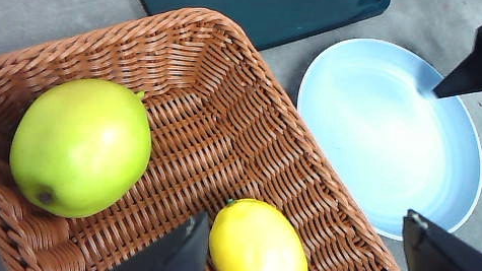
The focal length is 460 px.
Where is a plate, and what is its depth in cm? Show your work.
Location: (402, 147)
Edges: (338, 44), (458, 227)
Size in the image = sqrt((458 - 338)^2 + (227 - 44)^2) = 219 px
Actual size: about 20.4 cm
Distance from the camera = focal length * actual size / size in the image = 460 * 20.4 / 219 = 42.8 cm
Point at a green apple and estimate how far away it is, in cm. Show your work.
Location: (81, 140)
Edges: (57, 213), (106, 81)
Size in the image = sqrt((106 - 57)^2 + (213 - 81)^2) = 141 px
Actual size: about 8.0 cm
Distance from the camera = focal length * actual size / size in the image = 460 * 8.0 / 141 = 26.1 cm
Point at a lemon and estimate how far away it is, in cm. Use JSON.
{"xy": [255, 245], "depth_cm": 28.4}
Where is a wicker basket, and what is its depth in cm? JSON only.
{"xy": [232, 138], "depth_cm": 36.3}
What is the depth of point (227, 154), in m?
0.36
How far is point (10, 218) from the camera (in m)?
0.24
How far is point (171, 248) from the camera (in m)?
0.11
